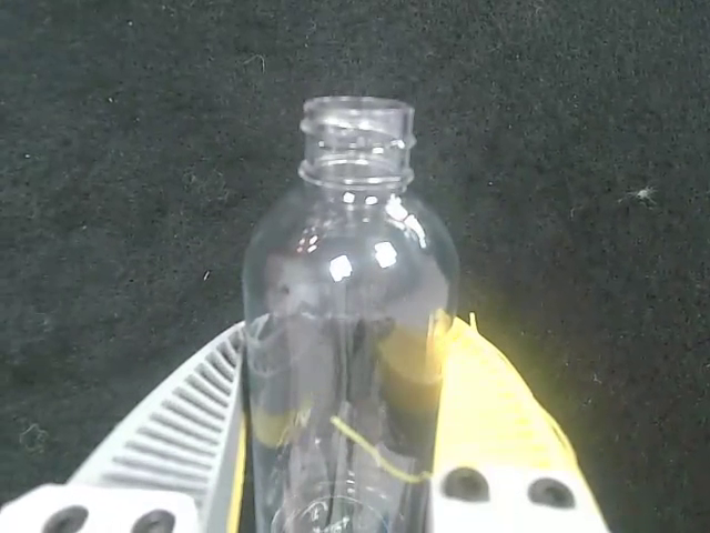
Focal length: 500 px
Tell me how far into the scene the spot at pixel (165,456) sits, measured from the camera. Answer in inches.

Approximately 3.4 inches.

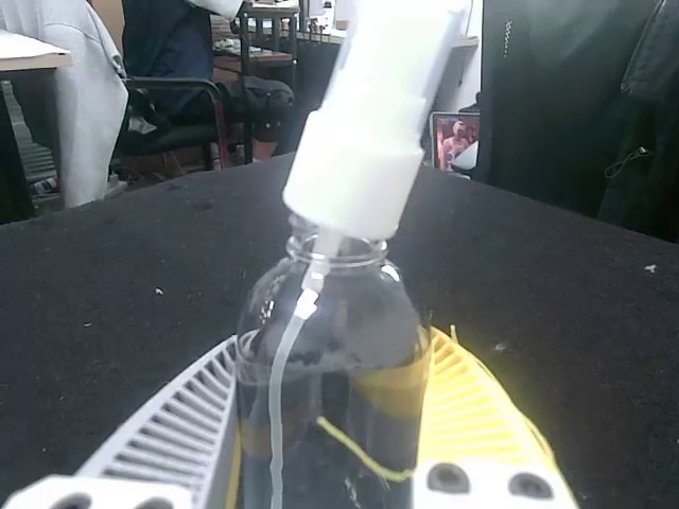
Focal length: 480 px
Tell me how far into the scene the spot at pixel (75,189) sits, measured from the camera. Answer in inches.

Approximately 66.3 inches.

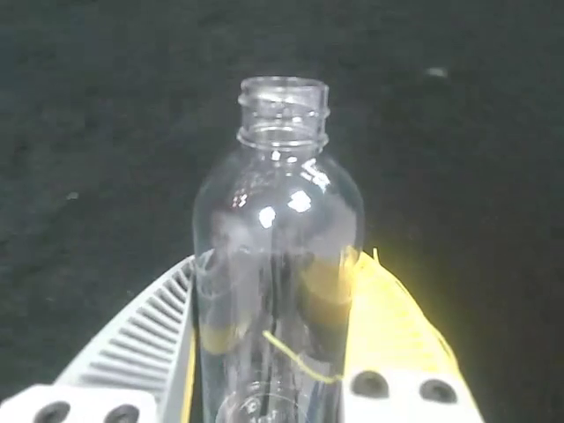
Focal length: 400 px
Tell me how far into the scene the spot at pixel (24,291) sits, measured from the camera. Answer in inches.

Approximately 6.3 inches.

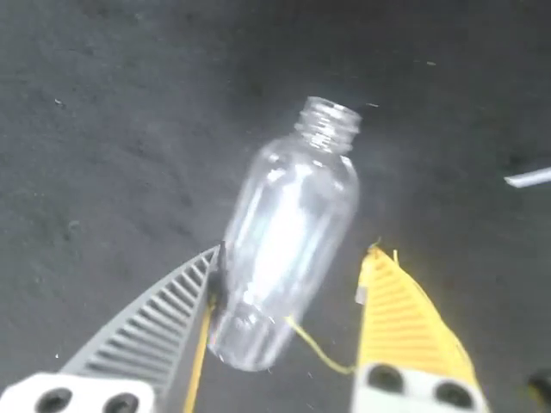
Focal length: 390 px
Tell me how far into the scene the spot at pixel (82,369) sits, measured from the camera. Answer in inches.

Approximately 3.2 inches.

